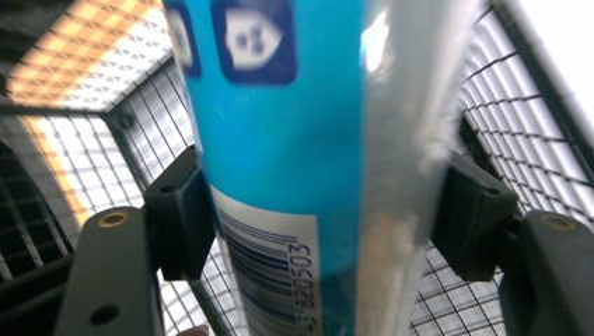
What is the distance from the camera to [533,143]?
0.151 m

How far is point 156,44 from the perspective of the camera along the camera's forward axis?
0.653 ft

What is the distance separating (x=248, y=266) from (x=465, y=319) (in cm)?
15.8

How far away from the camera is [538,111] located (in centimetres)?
14.9

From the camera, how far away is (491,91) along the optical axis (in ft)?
0.501

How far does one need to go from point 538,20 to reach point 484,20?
23 millimetres

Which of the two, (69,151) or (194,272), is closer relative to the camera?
(194,272)

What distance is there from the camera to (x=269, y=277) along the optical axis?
0.070m

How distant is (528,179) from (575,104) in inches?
1.59

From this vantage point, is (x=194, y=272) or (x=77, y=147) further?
(x=77, y=147)

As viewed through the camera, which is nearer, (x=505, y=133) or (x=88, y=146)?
(x=505, y=133)

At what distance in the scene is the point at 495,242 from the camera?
78 millimetres

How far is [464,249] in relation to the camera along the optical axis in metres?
0.080

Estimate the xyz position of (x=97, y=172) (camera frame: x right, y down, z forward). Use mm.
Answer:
(-145, 3, 220)

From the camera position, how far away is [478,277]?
82mm

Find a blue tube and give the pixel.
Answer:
(301, 140)

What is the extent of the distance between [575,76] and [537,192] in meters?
0.058

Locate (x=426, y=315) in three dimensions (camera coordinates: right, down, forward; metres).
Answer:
(0.075, 0.086, 0.175)
